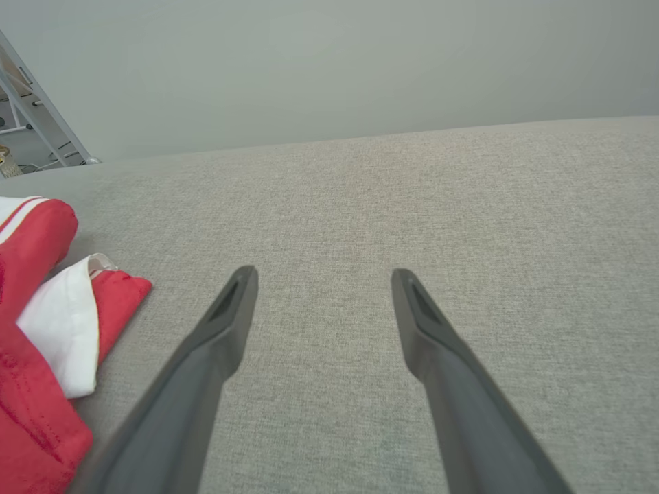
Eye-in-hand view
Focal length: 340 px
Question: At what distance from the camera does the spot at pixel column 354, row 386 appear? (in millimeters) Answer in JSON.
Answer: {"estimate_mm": 175}

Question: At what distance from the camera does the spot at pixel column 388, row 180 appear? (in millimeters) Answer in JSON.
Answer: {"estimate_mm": 297}

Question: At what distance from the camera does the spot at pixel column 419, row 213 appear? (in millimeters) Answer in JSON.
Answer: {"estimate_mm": 258}

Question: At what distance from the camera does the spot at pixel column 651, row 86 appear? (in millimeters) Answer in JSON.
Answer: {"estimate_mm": 467}

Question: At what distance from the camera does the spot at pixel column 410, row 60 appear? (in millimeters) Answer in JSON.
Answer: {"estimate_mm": 494}

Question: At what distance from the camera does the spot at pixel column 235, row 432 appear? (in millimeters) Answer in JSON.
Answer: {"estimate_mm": 168}

